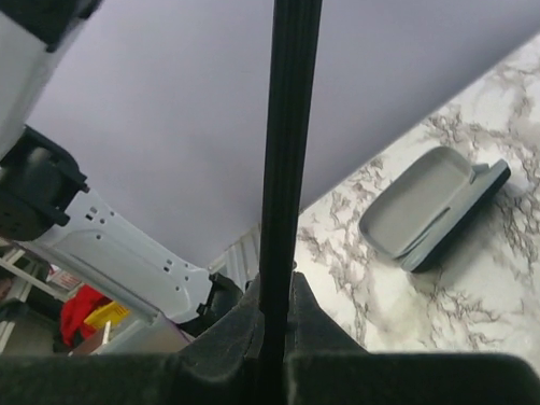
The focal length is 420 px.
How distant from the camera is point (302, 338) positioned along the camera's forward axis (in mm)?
85

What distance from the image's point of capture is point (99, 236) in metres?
0.47

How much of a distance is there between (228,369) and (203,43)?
0.68m

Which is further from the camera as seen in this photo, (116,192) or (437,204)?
(116,192)

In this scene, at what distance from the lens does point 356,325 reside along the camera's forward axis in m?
0.54

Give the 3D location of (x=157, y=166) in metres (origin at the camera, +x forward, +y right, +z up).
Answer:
(0.778, -0.200, 0.064)

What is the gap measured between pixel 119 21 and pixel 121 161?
22.9 cm

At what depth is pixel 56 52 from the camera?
0.989 feet

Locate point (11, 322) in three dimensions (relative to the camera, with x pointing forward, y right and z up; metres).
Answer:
(2.562, -1.532, -0.714)

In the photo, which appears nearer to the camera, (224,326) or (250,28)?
(224,326)

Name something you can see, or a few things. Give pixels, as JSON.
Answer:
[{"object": "shaft", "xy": [289, 126]}]

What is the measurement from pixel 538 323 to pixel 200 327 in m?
0.38

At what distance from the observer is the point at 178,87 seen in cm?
71.2

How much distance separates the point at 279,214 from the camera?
0.09 meters

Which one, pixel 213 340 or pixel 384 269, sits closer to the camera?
pixel 213 340

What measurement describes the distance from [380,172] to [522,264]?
315 mm

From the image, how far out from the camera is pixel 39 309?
271.4cm

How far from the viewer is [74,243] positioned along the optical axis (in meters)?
0.46
